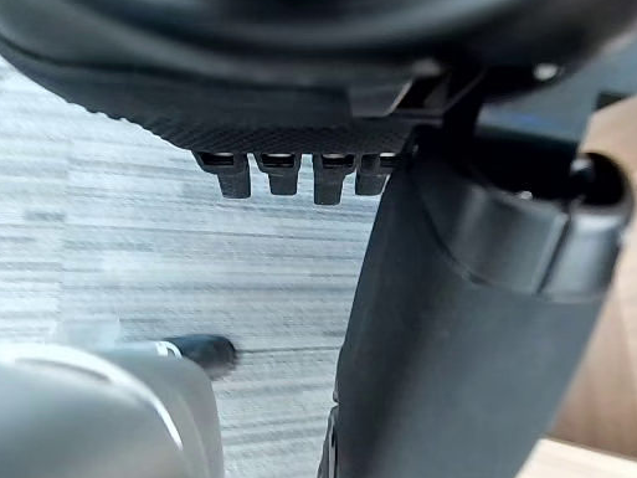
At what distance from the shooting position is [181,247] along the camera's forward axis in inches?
22.00

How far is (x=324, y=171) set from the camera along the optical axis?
12.1 cm

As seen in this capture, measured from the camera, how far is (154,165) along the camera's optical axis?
575 millimetres

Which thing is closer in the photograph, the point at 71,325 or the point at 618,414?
the point at 71,325

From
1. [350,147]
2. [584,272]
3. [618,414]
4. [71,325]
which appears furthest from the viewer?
[618,414]

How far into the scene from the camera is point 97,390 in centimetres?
8.2

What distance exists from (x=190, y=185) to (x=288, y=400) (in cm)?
36.6

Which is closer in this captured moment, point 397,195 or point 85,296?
point 397,195

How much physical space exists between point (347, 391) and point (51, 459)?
0.05 metres

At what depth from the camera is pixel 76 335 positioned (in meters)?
0.49

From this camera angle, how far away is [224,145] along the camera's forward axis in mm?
85

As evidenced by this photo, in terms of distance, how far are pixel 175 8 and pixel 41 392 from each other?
0.07 metres

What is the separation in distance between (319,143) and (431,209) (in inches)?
1.36

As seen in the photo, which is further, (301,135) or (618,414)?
(618,414)

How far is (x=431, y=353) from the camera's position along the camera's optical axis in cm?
5.5

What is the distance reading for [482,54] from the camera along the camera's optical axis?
0.05 m

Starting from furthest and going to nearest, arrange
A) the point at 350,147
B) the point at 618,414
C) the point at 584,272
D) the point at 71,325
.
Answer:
1. the point at 618,414
2. the point at 71,325
3. the point at 350,147
4. the point at 584,272

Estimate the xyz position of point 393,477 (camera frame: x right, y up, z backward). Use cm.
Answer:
(1.3, -4.2, -6.3)

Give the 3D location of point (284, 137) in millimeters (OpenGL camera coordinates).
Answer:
(-7, 22, -82)

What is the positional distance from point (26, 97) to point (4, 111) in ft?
0.12

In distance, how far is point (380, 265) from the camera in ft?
0.21

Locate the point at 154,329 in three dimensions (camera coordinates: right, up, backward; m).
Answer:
(-0.235, -0.130, -0.521)
